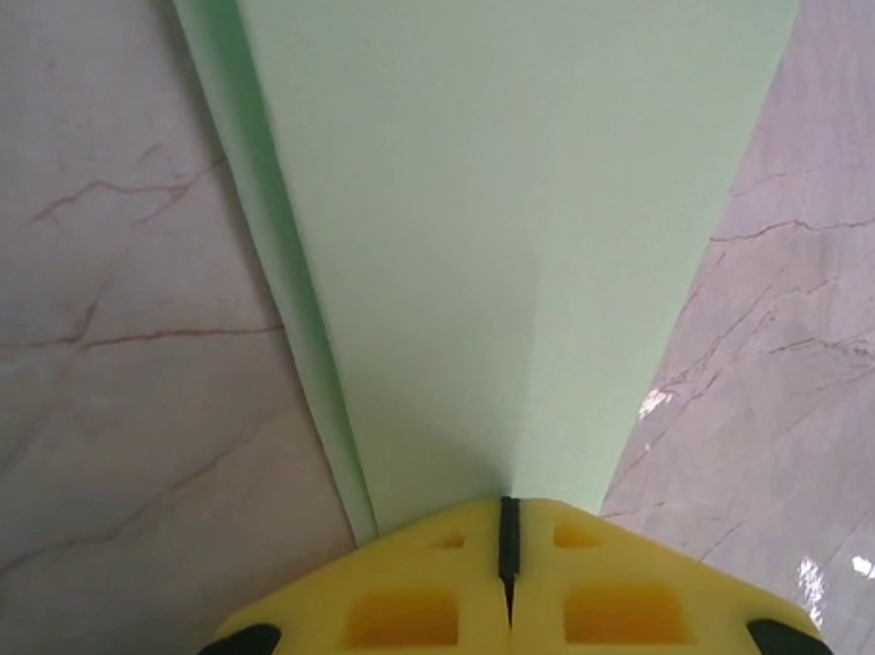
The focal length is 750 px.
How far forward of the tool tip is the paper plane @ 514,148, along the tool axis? Approx. 16 millimeters.
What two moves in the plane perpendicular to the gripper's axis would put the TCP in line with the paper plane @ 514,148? Right: 1 millimeter, then up: 46 millimeters.
